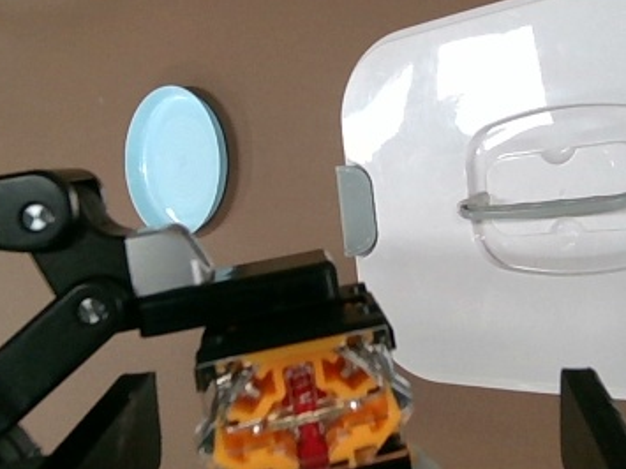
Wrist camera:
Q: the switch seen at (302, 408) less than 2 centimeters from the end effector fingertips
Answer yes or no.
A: no
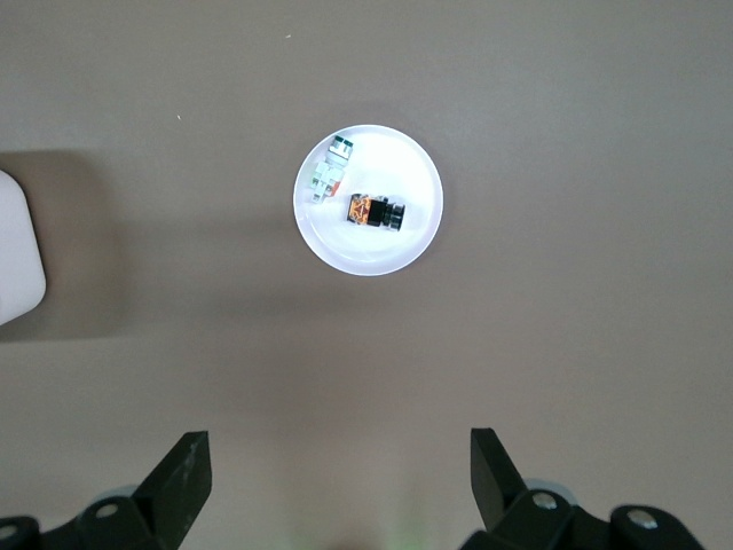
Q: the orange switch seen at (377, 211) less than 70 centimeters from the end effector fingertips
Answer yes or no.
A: yes
